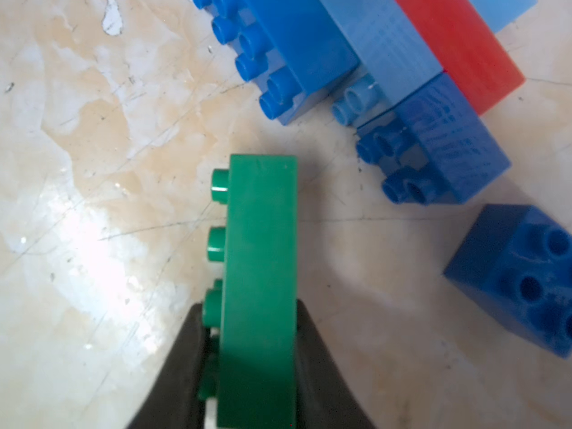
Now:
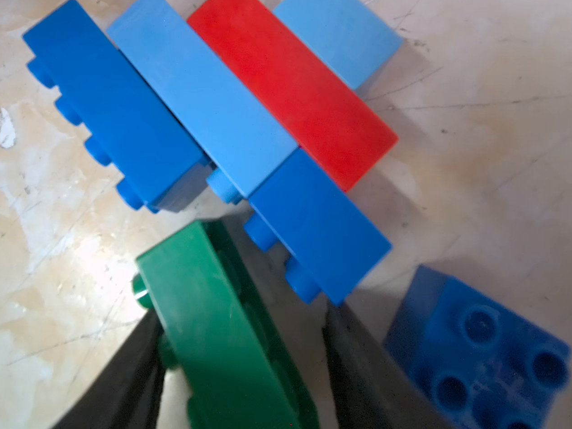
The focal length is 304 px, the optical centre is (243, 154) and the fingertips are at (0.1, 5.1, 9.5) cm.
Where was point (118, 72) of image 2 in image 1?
out of view
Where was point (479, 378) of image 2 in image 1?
[547, 283]
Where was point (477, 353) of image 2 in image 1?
[553, 262]
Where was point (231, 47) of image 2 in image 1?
out of view
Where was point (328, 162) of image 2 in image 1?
[466, 88]
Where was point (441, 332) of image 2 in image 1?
[522, 246]
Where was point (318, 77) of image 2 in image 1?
[466, 15]
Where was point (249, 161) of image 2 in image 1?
[404, 73]
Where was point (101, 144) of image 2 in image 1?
[265, 31]
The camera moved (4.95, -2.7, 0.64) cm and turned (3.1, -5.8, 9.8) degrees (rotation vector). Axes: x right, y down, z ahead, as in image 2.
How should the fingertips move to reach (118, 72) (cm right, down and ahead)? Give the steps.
Match in image 1: out of view, so can't triangulate
Estimated depth ≈ 8.8 cm
Right of the camera ≈ -3.7 cm
Down from the camera ≈ -2.2 cm
From the fingertips = (right, down, depth) − fingertips = (-3.7, -2.2, 8.8) − (0.1, 5.1, 9.5) = (-3.8, -7.3, -0.7) cm
Between the fingers? no
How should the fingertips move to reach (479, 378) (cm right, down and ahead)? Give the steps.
Match in image 1: (547, 283)
Lens distortion: small
With the camera's turn undone = (547, 283) rotated by (-3.1, 5.8, -9.8) degrees = (647, 255)
Shift in x = 647 − 479 = 168 px
Pixels from centre = 647 − 243 = 404 px
Depth = (focal length × move right − pixels from centre × move ahead) / shift = (304 × 4.95 − 404 × 0.64) / 168 = (1504.8 − 258.56) / 168 = 1246.24 / 168 = 7.4 cm
Right of the camera ≈ 5.7 cm
Down from the camera ≈ 5.1 cm
From the fingertips = (right, down, depth) − fingertips = (5.7, 5.1, 7.4) − (0.1, 5.1, 9.5) = (5.6, 0.0, -2.1) cm
Between the fingers? no
